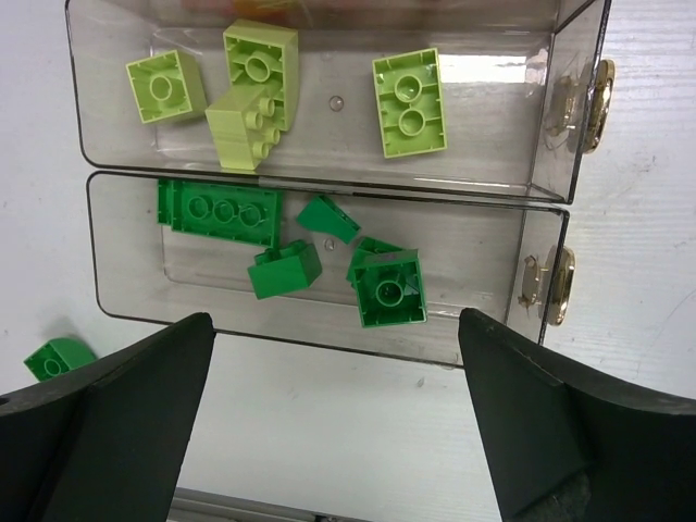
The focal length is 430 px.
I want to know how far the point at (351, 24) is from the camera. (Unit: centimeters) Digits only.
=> 22.1
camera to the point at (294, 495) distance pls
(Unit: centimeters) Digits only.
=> 31.4
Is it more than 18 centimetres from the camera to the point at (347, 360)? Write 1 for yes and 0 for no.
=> 1
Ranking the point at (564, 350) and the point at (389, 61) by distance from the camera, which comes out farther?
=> point at (564, 350)
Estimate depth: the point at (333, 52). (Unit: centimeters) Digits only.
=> 23.2
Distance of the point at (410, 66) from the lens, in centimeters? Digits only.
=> 20.8
